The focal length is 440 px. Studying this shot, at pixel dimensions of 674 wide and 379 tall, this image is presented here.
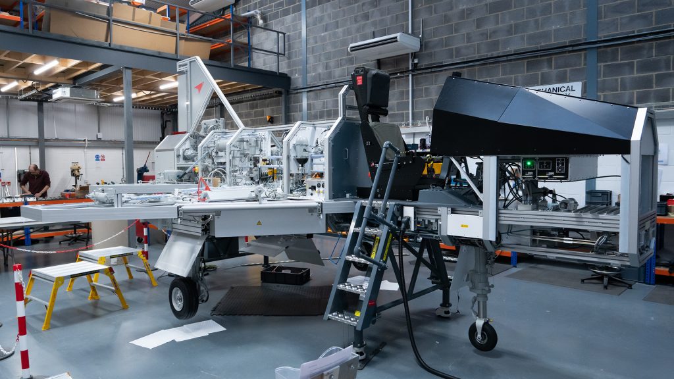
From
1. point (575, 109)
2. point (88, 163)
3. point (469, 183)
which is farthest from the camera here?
point (88, 163)

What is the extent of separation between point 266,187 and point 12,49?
4685 millimetres

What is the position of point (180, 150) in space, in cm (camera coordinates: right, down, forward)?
(-260, -65, 734)

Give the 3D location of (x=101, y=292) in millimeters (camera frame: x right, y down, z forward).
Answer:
(-2841, 1244, 5316)

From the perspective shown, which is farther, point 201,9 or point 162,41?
point 201,9

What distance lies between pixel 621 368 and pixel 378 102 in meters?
2.81

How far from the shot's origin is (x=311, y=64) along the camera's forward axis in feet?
33.9

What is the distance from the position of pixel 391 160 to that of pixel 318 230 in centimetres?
87

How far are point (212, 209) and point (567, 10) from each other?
6267 mm

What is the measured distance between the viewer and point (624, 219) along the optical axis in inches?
95.0

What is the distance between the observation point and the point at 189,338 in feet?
12.5

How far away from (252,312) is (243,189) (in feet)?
4.40

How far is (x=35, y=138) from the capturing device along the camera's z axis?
1266 centimetres

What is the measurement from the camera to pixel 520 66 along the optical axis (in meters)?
7.25

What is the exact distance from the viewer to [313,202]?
3.74m

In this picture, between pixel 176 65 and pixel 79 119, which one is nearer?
pixel 176 65

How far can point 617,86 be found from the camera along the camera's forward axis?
639 cm

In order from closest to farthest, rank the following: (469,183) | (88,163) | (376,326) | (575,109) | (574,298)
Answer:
(575,109), (469,183), (376,326), (574,298), (88,163)

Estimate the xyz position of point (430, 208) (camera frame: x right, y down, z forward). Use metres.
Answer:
(0.70, 0.14, 3.32)

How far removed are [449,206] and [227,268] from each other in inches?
174

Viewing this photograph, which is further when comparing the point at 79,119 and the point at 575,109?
the point at 79,119

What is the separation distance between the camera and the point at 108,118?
14281 mm

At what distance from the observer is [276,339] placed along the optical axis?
149 inches
